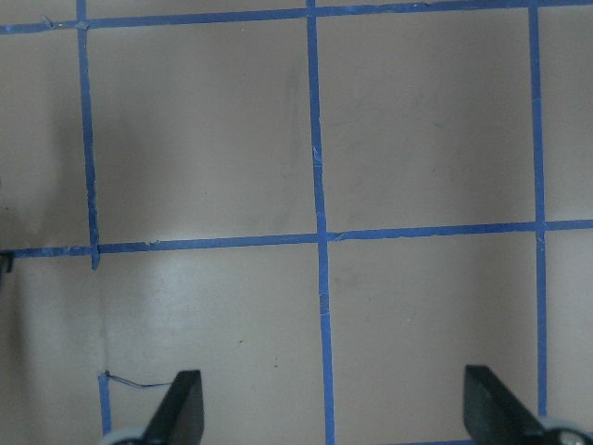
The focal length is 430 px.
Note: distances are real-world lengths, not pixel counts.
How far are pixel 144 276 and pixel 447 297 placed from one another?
333 mm

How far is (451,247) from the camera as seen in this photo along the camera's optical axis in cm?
47.0

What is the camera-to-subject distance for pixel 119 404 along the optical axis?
1.563 feet

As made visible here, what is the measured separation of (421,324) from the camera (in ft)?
1.56

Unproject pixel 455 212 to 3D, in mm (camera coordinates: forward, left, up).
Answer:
(468, -170, 11)

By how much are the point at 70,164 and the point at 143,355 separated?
221 millimetres

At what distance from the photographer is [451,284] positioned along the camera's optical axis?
472 mm

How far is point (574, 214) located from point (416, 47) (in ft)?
0.82

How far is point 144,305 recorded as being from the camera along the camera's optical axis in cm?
47.1

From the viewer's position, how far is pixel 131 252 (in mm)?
468

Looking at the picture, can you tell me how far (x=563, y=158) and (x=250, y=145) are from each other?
339 millimetres

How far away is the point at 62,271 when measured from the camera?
46.8cm

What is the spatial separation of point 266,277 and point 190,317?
94 mm

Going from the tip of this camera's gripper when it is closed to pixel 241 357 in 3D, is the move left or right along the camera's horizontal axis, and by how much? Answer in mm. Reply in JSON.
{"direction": "left", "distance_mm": 75}

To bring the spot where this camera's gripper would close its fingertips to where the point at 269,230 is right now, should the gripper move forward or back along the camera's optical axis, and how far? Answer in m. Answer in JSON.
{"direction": "forward", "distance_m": 0.308}

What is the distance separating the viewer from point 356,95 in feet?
1.51

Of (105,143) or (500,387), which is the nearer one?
(500,387)

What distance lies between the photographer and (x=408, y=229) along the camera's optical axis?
469mm

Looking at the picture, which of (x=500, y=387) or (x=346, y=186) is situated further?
(x=346, y=186)

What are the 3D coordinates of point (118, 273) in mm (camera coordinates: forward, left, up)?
(469, 196, -55)

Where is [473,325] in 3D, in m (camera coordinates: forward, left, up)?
(0.475, -0.193, -0.114)

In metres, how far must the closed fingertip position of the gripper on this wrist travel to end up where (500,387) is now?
0.06

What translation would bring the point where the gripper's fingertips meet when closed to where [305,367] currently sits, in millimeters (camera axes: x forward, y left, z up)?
(316, 4, -102)

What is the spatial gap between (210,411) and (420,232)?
0.30 meters
